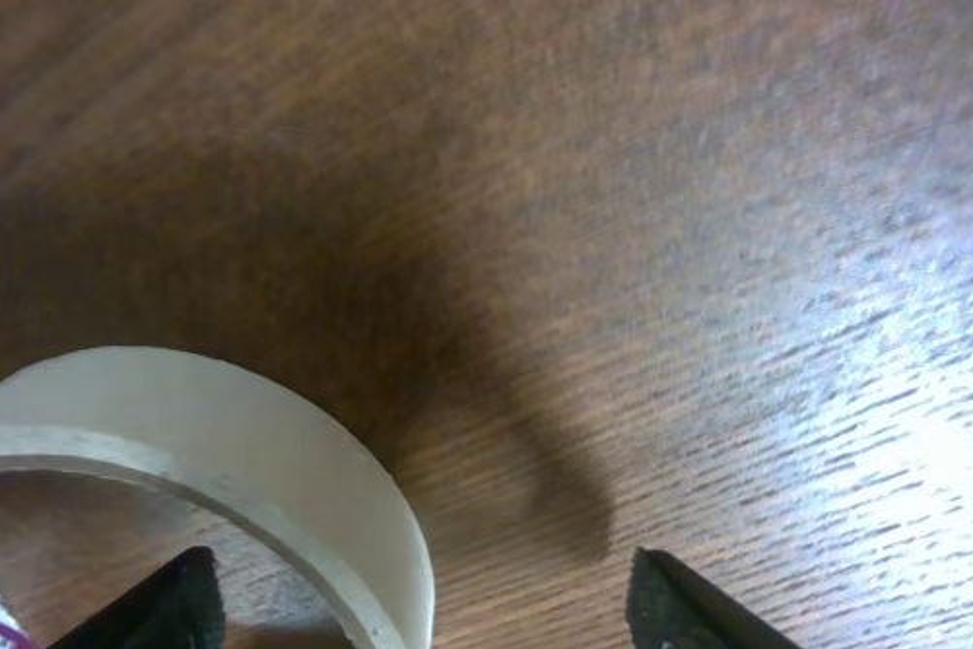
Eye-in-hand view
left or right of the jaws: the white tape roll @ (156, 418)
left

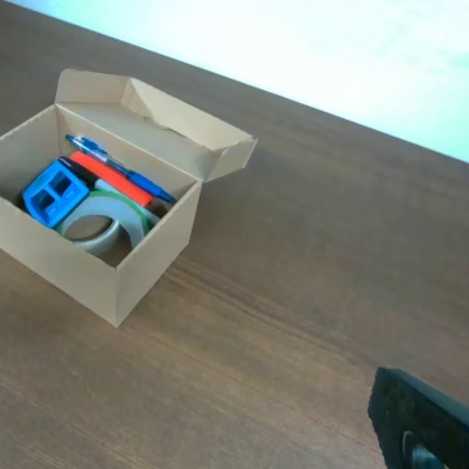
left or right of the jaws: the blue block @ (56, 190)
left

